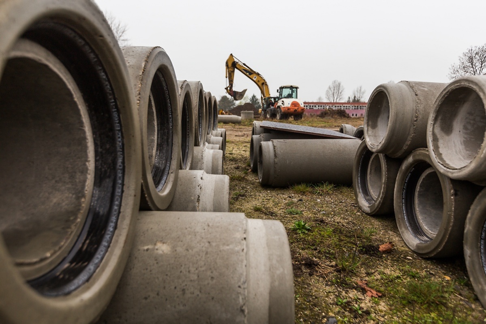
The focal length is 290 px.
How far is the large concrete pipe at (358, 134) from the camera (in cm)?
594.1
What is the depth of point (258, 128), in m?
7.078
